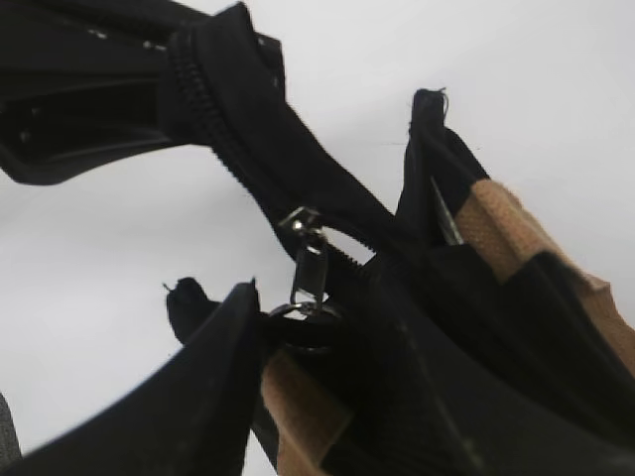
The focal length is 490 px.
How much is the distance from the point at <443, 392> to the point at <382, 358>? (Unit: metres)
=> The distance is about 0.028 metres.
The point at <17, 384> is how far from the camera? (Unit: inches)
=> Maybe 13.2 inches.
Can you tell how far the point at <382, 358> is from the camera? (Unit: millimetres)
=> I'd estimate 101 millimetres.
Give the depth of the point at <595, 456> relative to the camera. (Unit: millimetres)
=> 57 millimetres.
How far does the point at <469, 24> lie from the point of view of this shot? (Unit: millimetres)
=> Roughly 401 millimetres from the viewpoint.
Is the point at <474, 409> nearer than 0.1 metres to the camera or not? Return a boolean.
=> True
